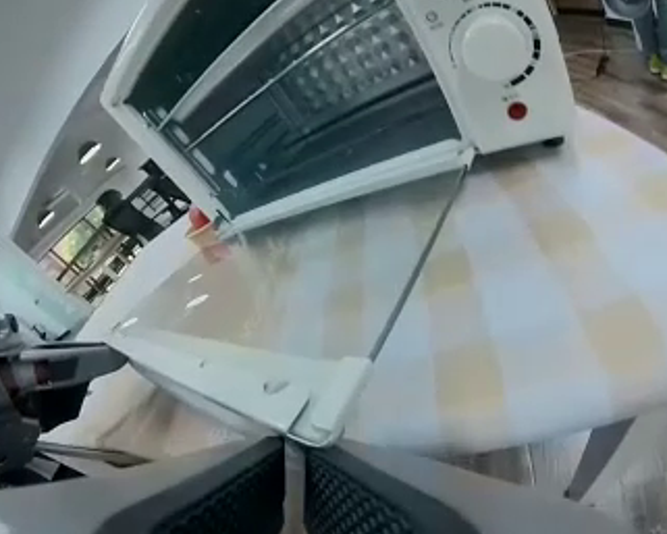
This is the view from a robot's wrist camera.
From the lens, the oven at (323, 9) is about 19.5 cm away.
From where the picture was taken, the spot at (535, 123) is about 18.1 cm away.
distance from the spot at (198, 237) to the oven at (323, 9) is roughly 37.8 cm
